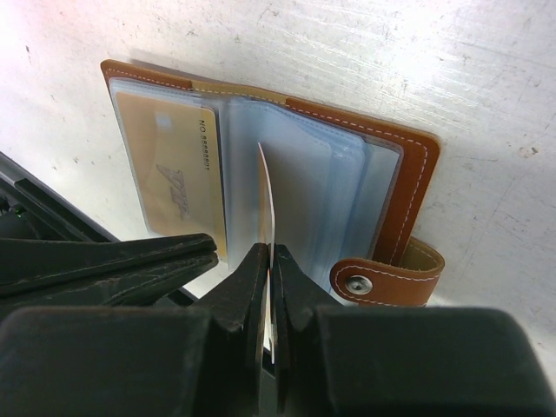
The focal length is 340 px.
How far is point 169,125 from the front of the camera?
0.154 meters

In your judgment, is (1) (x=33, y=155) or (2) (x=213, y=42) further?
(1) (x=33, y=155)

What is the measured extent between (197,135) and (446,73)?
0.327ft

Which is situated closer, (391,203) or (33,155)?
(391,203)

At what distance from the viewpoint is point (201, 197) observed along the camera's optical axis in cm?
17.3

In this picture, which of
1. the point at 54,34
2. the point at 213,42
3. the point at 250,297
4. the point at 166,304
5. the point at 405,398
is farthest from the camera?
the point at 166,304

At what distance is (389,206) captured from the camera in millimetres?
121

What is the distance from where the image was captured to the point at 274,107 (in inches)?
5.19

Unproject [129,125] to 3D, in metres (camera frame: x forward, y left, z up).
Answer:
(0.165, 0.071, 0.040)

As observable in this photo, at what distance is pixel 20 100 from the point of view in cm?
27.0

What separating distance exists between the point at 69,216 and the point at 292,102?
0.293 meters

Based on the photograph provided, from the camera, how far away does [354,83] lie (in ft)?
0.376

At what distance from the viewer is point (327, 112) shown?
122 millimetres

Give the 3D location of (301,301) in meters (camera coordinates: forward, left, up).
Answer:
(0.083, -0.006, -0.023)

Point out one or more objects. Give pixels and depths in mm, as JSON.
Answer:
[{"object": "brown card holder", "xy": [419, 178], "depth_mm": 112}]

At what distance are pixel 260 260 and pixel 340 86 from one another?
66mm

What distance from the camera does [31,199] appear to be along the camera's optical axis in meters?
0.353
